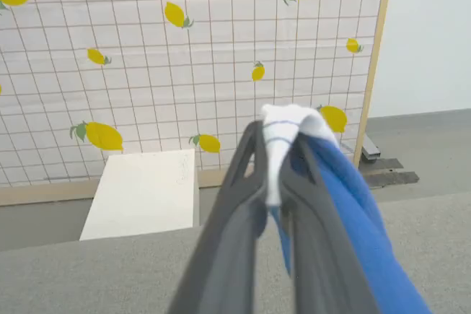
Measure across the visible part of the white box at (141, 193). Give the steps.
True span ≈ 23.2 cm
Edges: (93, 197), (198, 190)
Span in pixels = √((198 − 93)² + (197 − 190)²) = 105 px
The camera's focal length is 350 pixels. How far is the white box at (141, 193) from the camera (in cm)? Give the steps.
Depth = focal length × true span ÷ span in pixels = 350 × 23.2 ÷ 105 = 77.3 cm
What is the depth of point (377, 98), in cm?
116.3
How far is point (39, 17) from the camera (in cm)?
70.2
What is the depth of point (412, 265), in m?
0.388
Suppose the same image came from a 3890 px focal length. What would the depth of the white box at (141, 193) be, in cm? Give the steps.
Depth = focal length × true span ÷ span in pixels = 3890 × 23.2 ÷ 105 = 859.5 cm
